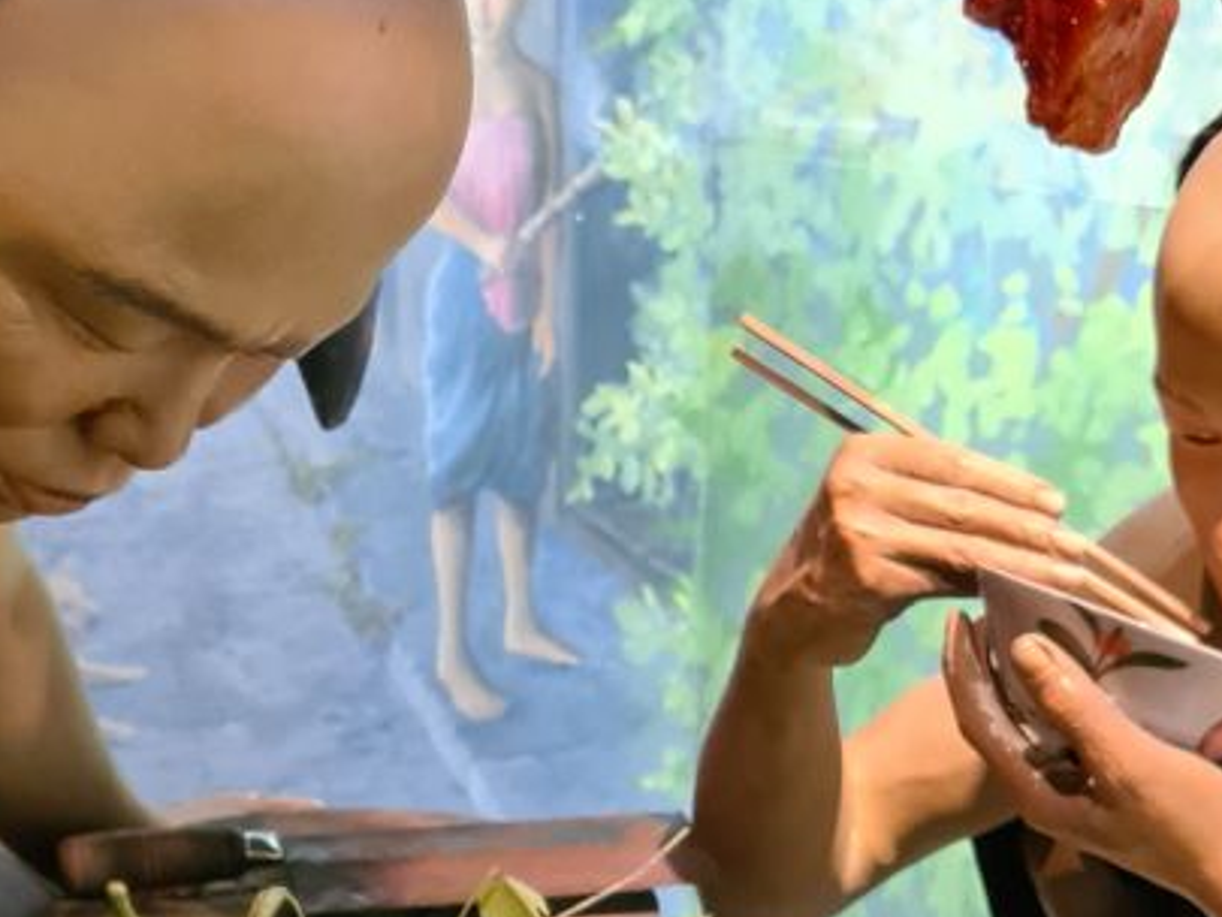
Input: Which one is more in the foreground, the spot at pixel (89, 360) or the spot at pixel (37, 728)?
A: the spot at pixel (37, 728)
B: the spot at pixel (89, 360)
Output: B
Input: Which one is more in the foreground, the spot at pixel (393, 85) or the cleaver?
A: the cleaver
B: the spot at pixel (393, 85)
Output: B
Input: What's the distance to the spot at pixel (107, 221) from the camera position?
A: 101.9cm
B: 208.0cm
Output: A
